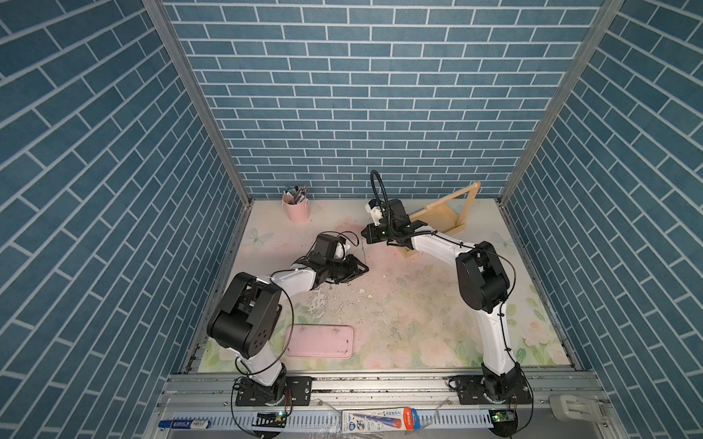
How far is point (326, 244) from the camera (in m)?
0.75
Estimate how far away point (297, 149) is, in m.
1.07
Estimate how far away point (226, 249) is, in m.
1.11
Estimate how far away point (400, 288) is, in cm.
96.0
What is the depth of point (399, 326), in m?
0.87
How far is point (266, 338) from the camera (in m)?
0.50
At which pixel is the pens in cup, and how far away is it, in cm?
(297, 194), 102.1 cm
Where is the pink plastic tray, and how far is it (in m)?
(302, 341), 0.821 m
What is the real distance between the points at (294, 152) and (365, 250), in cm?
48.2
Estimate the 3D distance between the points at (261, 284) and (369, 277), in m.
0.52
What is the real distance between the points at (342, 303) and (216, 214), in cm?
58.4
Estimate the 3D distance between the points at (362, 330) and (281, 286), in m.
0.42
